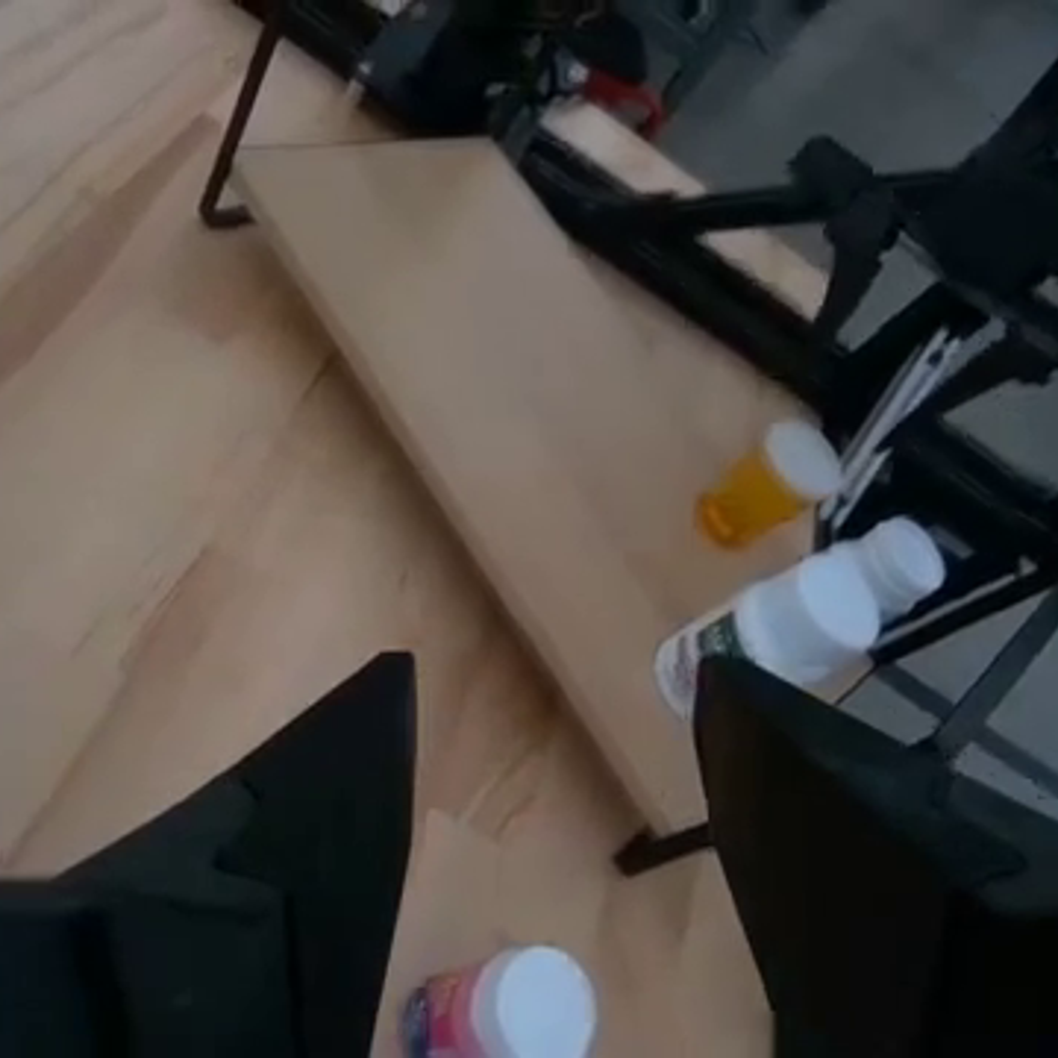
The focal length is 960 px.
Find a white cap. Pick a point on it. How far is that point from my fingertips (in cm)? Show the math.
Where the fingertips would meet: at (567, 704), depth ≈ 11.0 cm
White cap: at (536, 1003), depth ≈ 31.2 cm
Ahead = object depth − fingertip depth = 31.2 − 11.0 = 20.2 cm
Right of the fingertips ≈ 0.9 cm
Down from the fingertips ≈ 13.4 cm
Distance = √(ahead² + right² + down²) = √(20.2² + 0.9² + 13.4²) = 24.3 cm
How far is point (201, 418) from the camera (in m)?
0.455
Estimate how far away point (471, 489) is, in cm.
45.3
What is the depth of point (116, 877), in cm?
6.0
